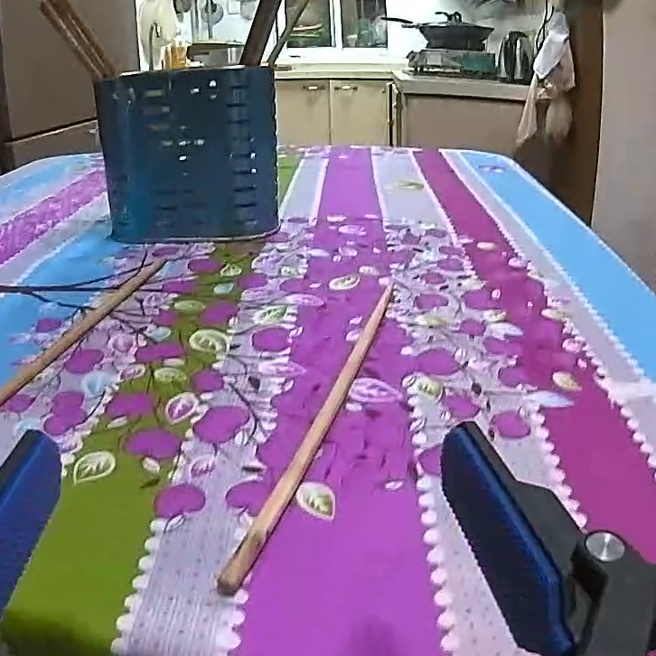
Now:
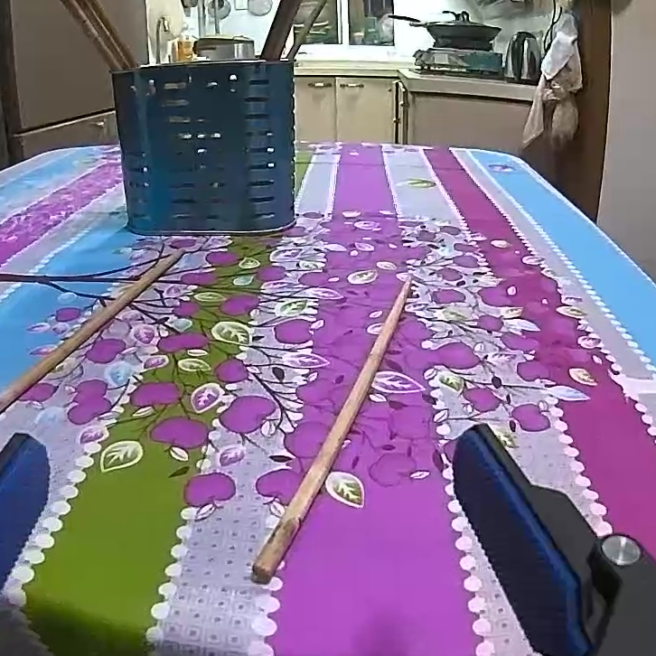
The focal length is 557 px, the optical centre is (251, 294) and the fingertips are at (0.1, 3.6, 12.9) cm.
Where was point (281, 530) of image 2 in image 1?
[248, 541]
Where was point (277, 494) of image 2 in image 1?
[247, 505]
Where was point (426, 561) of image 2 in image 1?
[395, 574]
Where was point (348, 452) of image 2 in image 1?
[320, 462]
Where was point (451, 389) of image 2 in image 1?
[429, 397]
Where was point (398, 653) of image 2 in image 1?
out of view
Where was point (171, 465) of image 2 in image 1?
[142, 476]
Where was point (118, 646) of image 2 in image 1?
out of view
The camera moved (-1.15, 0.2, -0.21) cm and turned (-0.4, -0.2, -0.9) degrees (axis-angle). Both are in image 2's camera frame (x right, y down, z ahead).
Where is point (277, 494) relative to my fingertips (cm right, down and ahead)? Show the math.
Match in image 1: (247, 505)
Lens distortion: too large to triangulate
Estimated depth ≈ 19.4 cm
Right of the camera ≈ 1.0 cm
Down from the camera ≈ 7.3 cm
From the fingertips = (right, down, depth) − fingertips = (1.0, 7.3, 19.4) − (0.1, 3.6, 12.9) = (0.9, 3.7, 6.5) cm
Between the fingers? no
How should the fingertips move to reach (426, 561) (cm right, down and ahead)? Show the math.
Match in image 1: (395, 574)
Lens distortion: too large to triangulate
Estimated depth ≈ 15.9 cm
Right of the camera ≈ 5.7 cm
Down from the camera ≈ 8.7 cm
From the fingertips = (right, down, depth) − fingertips = (5.7, 8.7, 15.9) − (0.1, 3.6, 12.9) = (5.6, 5.1, 3.0) cm
Between the fingers? no
